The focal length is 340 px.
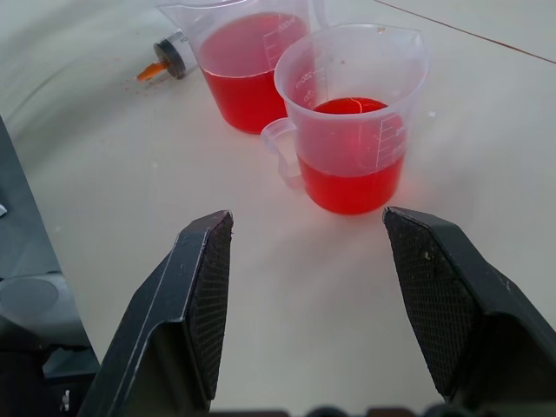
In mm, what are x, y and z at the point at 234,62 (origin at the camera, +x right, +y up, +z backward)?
(-29, 105, -245)

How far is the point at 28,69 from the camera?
42.3 cm

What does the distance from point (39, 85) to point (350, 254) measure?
0.41m

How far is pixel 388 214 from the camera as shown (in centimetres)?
10.0

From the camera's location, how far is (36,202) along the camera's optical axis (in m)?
0.29

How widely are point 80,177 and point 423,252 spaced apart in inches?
11.90

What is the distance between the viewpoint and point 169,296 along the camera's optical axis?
0.206 feet

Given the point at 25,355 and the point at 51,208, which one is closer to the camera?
the point at 51,208

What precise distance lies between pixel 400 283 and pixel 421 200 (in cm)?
14.5

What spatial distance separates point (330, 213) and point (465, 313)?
0.17 meters

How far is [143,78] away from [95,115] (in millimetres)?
62

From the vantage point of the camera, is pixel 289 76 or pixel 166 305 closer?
pixel 166 305

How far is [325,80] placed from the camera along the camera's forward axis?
217 mm

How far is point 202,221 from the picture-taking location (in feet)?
0.28

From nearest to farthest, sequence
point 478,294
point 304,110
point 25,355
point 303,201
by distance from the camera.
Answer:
point 478,294
point 304,110
point 303,201
point 25,355

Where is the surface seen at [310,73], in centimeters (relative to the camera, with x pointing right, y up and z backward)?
(2.2, 8.3, -21.2)

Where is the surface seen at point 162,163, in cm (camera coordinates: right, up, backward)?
(-9.3, 3.7, -28.7)

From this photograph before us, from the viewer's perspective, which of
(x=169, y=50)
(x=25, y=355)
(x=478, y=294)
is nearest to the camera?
(x=478, y=294)

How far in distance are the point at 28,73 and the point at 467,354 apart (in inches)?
20.76

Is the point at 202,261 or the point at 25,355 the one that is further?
the point at 25,355

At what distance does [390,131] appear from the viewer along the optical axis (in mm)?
174

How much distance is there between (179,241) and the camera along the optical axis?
75 mm

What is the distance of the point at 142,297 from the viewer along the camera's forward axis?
0.209ft
